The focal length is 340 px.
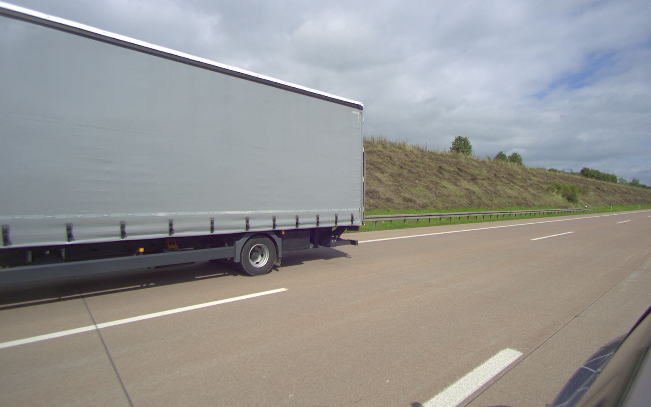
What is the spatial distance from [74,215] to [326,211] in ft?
15.6

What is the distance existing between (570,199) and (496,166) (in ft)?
48.2

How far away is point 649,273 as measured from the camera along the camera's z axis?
6.95m

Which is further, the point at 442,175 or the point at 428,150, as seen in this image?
the point at 428,150

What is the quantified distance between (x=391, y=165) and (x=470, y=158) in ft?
93.0

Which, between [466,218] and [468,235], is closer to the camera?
[468,235]

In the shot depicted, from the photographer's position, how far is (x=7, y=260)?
272cm

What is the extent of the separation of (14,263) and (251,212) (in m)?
4.18

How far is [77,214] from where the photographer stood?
4.69 m

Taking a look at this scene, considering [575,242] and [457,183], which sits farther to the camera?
[457,183]

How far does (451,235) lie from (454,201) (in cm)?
2063

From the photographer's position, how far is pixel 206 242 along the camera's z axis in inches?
248

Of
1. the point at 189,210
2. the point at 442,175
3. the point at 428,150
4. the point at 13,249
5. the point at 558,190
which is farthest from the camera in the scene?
the point at 558,190

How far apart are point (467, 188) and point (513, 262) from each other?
3351 centimetres

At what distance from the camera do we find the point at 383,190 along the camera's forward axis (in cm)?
2847

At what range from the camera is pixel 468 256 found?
9.11 m

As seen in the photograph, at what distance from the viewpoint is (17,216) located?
14.1ft

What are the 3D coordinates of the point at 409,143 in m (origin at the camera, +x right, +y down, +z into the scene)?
(12.01, -7.38, 46.02)

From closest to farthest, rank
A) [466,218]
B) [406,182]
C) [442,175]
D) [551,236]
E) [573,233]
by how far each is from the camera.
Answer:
[551,236] → [573,233] → [466,218] → [406,182] → [442,175]

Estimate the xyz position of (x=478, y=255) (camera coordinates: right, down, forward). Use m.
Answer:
(4.33, 1.48, 9.25)

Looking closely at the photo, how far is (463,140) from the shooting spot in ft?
221

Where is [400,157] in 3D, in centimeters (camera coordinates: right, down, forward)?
(945, -481, 3980)

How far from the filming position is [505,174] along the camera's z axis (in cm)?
5779
